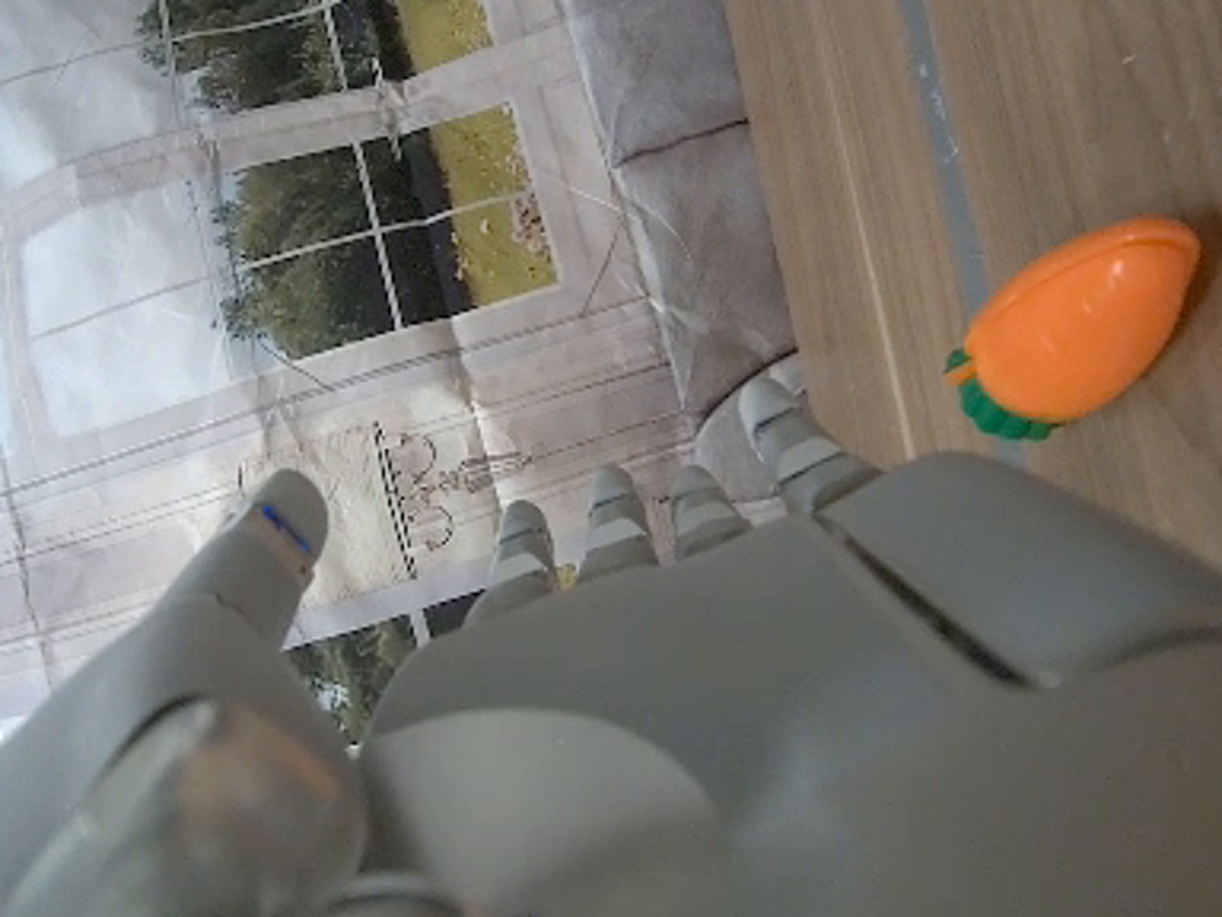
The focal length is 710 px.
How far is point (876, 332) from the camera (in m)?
0.38
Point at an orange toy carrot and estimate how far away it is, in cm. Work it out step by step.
Pixel: (1067, 342)
Edges: (1033, 266), (1129, 385)
Size in the image = sqrt((1129 - 1033)**2 + (385 - 266)**2) = 153 px
Actual size ~ 3.8 cm
Depth = focal length * actual size / size in the image = 710 * 3.8 / 153 = 17.6 cm
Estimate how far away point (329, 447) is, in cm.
52.0
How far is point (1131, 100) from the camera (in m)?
0.18
